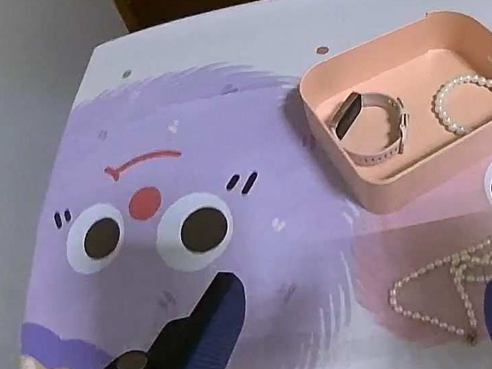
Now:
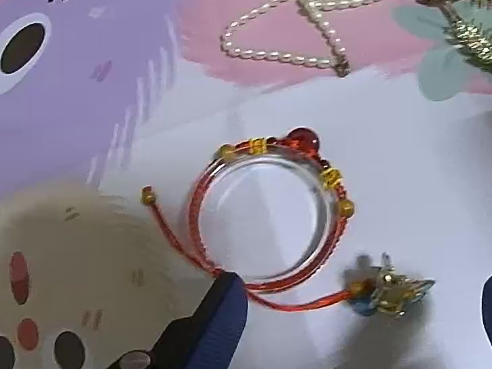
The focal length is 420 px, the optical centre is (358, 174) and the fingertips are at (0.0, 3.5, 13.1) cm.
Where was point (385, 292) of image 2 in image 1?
out of view
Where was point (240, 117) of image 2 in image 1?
[398, 364]
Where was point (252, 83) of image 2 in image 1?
[407, 338]
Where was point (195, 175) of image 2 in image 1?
out of view
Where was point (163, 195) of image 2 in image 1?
out of view
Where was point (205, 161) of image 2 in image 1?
out of view
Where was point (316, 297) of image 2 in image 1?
out of view
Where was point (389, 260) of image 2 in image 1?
out of view
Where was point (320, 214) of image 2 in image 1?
out of view
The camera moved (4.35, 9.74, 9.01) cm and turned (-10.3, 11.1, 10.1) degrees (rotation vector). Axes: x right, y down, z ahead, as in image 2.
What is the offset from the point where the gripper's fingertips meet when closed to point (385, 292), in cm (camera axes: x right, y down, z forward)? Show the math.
Match in image 1: out of view, so can't triangulate
Depth ≈ 14.5 cm
Right of the camera = (x - centre x) · depth / focal length = (385 - 358) · 14.5 / 420 = 0.9 cm
Down from the camera = (y - centre y) · depth / focal length = (292 - 174) · 14.5 / 420 = 4.1 cm
Offset = (right, down, depth) - fingertips = (0.9, 4.1, 14.5) - (0.0, 3.5, 13.1) = (0.9, 0.6, 1.4) cm
Would the fingertips close on that exact spot? maybe
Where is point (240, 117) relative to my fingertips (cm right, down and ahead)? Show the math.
Match in image 1: (398, 364)
Lens distortion: too large to triangulate
Depth ≈ 17.6 cm
Right of the camera ≈ -5.1 cm
Down from the camera ≈ -2.5 cm
Offset = (right, down, depth) - fingertips = (-5.1, -2.5, 17.6) - (0.0, 3.5, 13.1) = (-5.1, -6.0, 4.5) cm
Would the fingertips close on that exact spot? no
